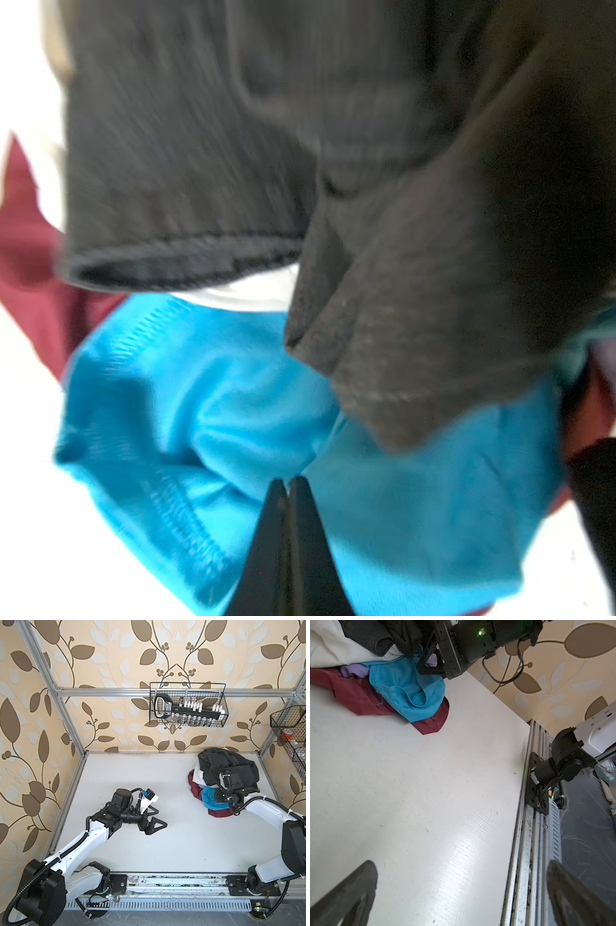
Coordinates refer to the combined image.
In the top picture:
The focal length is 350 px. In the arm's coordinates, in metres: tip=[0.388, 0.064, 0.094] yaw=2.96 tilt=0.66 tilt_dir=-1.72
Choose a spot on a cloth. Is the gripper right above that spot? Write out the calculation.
Cloth: pixel (211, 399)
Going straight down, the gripper lands at: (285, 469)
Error right in the image ≈ -0.027 m
Error up in the image ≈ 0.021 m
Image right, in the arm's axes = (cos(yaw), sin(yaw)) = (cos(2.96), sin(2.96)) = (-0.984, 0.181)
Image up, in the arm's axes = (-sin(yaw), cos(yaw)) = (-0.181, -0.984)
Move = error right × image right + error up × image up = -0.027 × (-0.984, 0.181) + 0.021 × (-0.181, -0.984) = (0.023, -0.026) m
Target = tip + move = (0.388, 0.064) + (0.023, -0.026) = (0.411, 0.038) m
Distance to move = √(0.023² + (-0.026)²) = 0.035 m
Lined up (within 0.02 m)? 0.035 ≥ 0.02, so no
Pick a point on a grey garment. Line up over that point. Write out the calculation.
Grey garment: pixel (191, 159)
Going straight down, the gripper lands at: (285, 469)
Error right in the image ≈ -0.023 m
Error up in the image ≈ 0.079 m
Image right, in the arm's axes = (cos(yaw), sin(yaw)) = (cos(2.96), sin(2.96)) = (-0.984, 0.181)
Image up, in the arm's axes = (-sin(yaw), cos(yaw)) = (-0.181, -0.984)
Move = error right × image right + error up × image up = -0.023 × (-0.984, 0.181) + 0.079 × (-0.181, -0.984) = (0.008, -0.082) m
Target = tip + move = (0.388, 0.064) + (0.008, -0.082) = (0.396, -0.018) m
Distance to move = √(0.008² + (-0.082)²) = 0.082 m
Lined up before the move (within 0.02 m)? 0.082 ≥ 0.02, so no
